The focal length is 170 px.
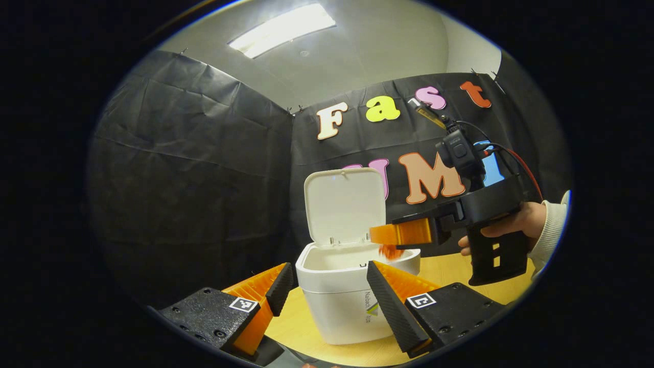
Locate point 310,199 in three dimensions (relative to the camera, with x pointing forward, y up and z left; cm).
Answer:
(36.6, -3.7, 3.6)

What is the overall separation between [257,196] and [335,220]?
58.6 centimetres

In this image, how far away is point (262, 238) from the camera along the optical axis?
2.608 ft

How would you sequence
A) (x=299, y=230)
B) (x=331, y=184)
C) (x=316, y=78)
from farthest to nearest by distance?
(x=316, y=78)
(x=299, y=230)
(x=331, y=184)

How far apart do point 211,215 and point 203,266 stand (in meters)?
0.25

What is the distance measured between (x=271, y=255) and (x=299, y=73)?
6.292 feet

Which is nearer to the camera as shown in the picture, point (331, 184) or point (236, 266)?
point (331, 184)

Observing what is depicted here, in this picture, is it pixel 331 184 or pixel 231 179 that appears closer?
pixel 331 184

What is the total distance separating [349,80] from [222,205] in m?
1.81

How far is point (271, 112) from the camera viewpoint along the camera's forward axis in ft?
3.06

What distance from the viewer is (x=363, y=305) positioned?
0.18 m

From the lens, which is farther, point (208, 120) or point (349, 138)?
point (349, 138)

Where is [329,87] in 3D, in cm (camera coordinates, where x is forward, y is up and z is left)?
(155.5, 129.1, -3.4)

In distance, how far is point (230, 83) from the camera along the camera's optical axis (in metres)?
0.59

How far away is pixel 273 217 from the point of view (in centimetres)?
90.9

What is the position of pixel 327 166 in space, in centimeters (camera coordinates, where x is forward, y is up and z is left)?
(102.8, 13.5, -0.3)

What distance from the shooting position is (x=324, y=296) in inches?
7.15

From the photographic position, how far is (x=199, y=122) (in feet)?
1.56

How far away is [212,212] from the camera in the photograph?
547 millimetres

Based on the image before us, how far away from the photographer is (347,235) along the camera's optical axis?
37.1 cm

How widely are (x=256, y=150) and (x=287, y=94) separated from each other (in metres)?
1.31

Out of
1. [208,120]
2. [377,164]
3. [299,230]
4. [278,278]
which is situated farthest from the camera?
[299,230]

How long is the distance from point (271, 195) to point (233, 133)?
1.494ft
